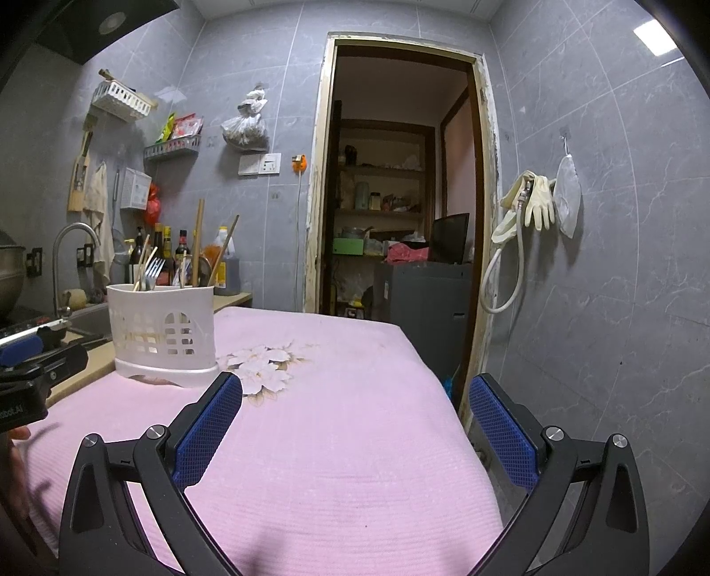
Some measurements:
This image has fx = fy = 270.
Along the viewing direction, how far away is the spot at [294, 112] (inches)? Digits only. 35.2
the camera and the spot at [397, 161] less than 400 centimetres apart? Yep.
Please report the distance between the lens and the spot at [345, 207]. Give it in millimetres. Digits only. 2185
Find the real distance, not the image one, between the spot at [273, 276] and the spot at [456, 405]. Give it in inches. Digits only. 40.6
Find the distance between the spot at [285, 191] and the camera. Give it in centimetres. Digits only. 94.9
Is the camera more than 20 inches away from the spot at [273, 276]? Yep.
